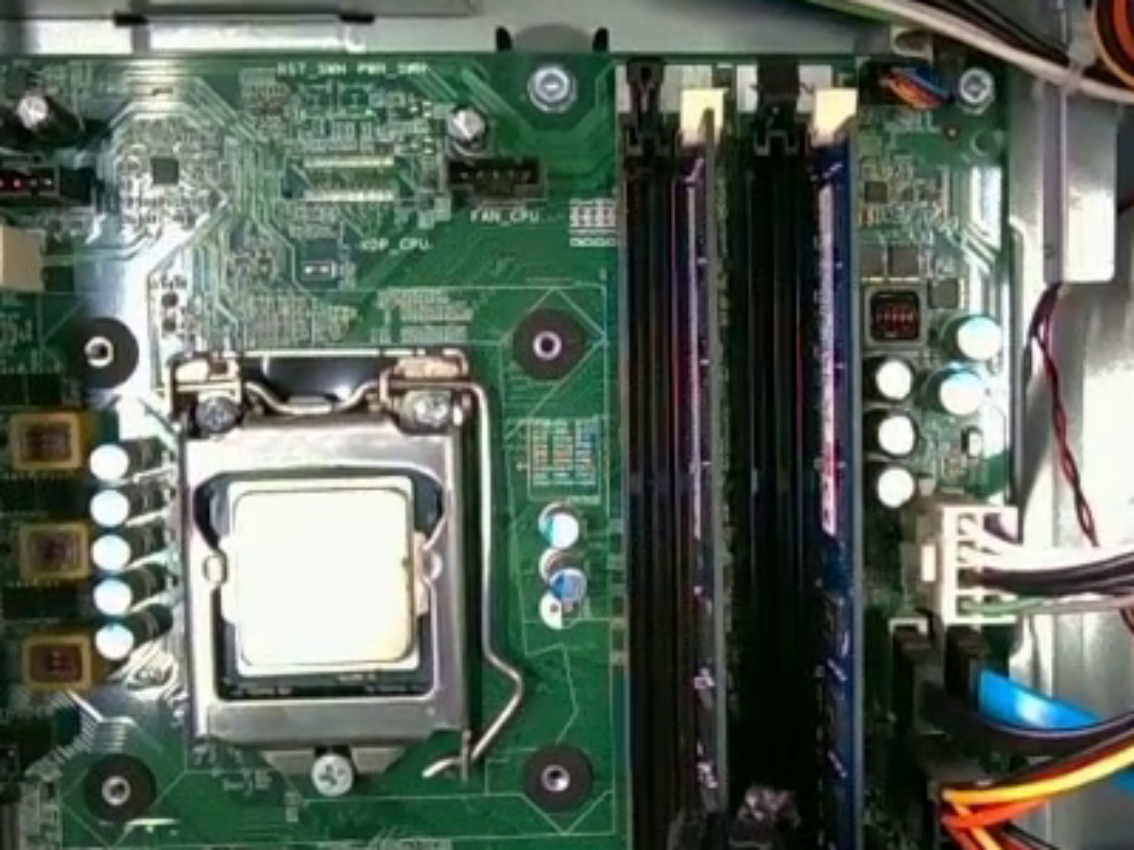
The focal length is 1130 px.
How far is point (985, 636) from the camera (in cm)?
19.5
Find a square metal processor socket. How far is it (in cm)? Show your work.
Position in the image: (324, 590)
Opposite edges: (316, 478), (325, 673)
Size in pixels = √((325 − 316)² + (673 − 478)²) = 195 px
Real size ≈ 3.3 cm
Depth = focal length × real size ÷ size in pixels = 1130 × 3.3 ÷ 195 = 19.1 cm
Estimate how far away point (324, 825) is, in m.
0.194
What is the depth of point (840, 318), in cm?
17.1
